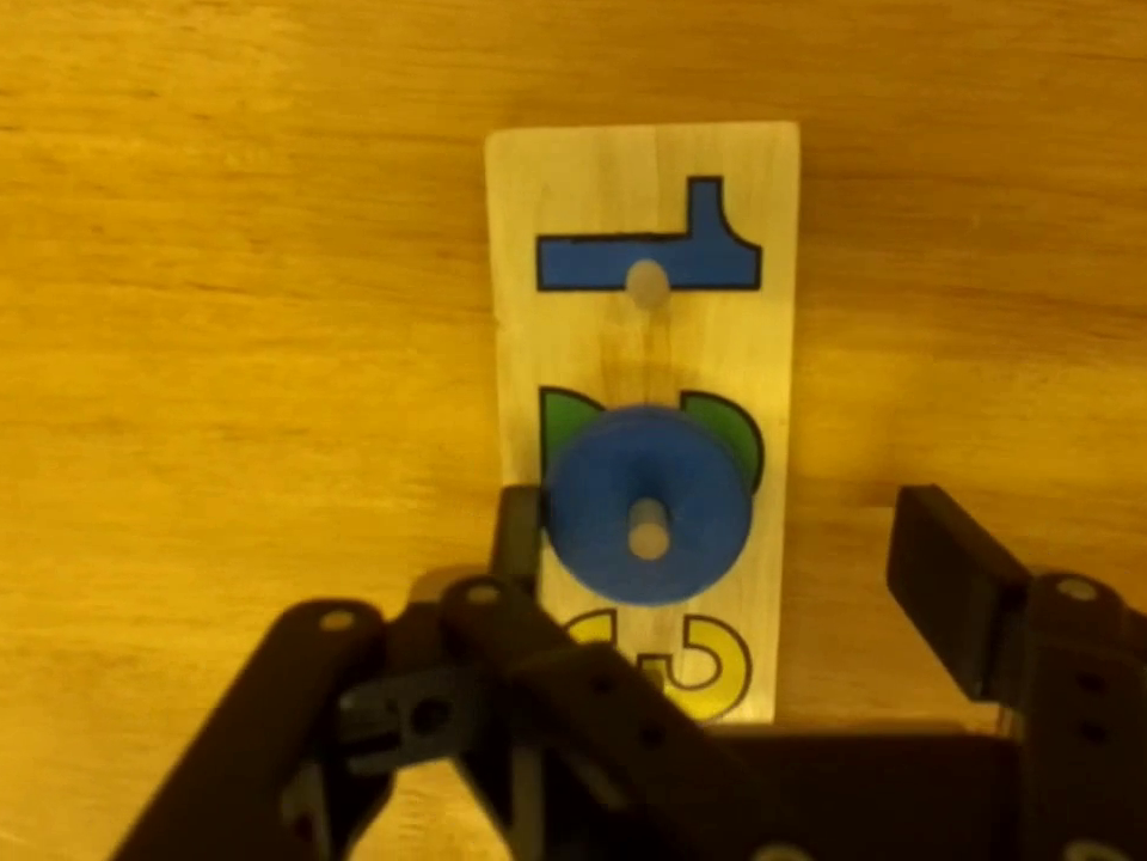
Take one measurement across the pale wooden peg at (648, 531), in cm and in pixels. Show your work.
Actual span ≈ 1.1 cm
Edge pixels: (648, 499), (648, 560)
Span in pixels = 560 − 499 = 61 px
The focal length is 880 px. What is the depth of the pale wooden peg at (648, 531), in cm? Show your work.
Distance = focal length × actual span / span in pixels = 880 × 1.1 / 61 = 15.9 cm
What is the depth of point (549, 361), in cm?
17.2
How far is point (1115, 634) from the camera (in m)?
0.112
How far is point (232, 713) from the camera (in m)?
0.095
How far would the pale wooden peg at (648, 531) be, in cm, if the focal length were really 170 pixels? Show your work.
Distance = focal length × actual span / span in pixels = 170 × 1.1 / 61 = 3.1 cm
